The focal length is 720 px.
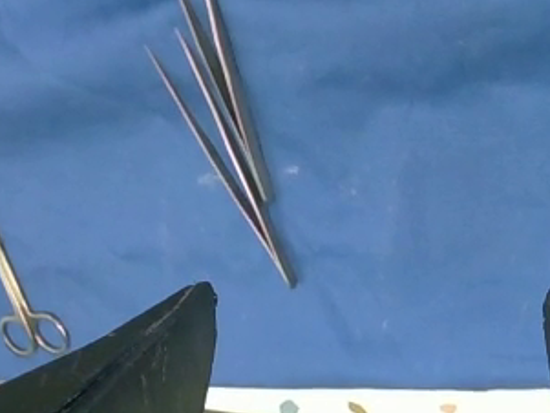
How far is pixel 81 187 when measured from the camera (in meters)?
0.402

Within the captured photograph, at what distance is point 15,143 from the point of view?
16.06 inches

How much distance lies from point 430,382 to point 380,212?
0.289 feet

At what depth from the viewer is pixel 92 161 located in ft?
1.285

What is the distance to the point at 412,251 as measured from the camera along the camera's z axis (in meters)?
0.325

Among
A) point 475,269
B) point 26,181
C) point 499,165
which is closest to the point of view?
point 499,165

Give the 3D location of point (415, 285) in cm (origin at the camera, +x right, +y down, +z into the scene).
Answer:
(6.6, 3.7, 33.0)

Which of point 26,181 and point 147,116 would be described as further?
point 26,181

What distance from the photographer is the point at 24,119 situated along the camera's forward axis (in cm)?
39.2

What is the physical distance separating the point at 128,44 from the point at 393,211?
0.143 m

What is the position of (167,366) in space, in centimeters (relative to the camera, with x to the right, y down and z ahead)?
(-1.7, 2.6, 11.9)

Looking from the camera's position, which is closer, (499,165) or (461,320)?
(499,165)

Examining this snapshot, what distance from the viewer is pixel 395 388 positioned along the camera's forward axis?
352 millimetres

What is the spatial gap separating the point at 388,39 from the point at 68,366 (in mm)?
212

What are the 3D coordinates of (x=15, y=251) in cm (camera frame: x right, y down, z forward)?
(-14.9, 2.6, 44.4)

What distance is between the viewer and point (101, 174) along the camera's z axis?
1.288 ft

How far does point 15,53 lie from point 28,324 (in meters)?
0.172

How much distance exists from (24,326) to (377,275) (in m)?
0.240

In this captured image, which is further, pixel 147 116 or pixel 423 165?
pixel 147 116

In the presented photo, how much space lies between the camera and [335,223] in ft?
1.114

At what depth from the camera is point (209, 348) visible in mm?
145

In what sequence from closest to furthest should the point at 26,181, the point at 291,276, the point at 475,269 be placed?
the point at 475,269 → the point at 291,276 → the point at 26,181

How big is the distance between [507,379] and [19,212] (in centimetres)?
28.3
